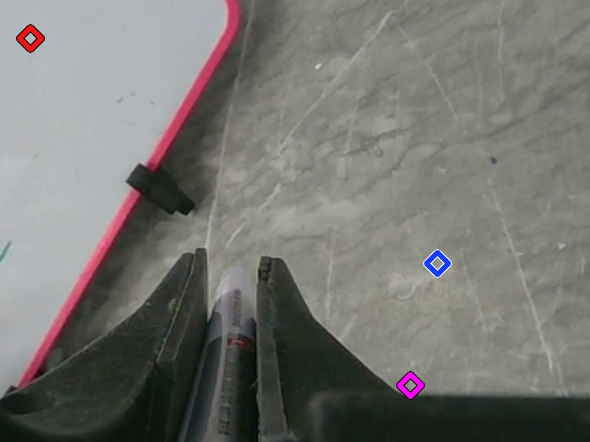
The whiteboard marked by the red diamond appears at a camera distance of 366 millimeters.
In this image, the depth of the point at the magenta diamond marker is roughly 340 millimeters.
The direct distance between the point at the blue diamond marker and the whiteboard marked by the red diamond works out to 239 millimeters.
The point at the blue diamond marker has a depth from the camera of 340 millimeters.
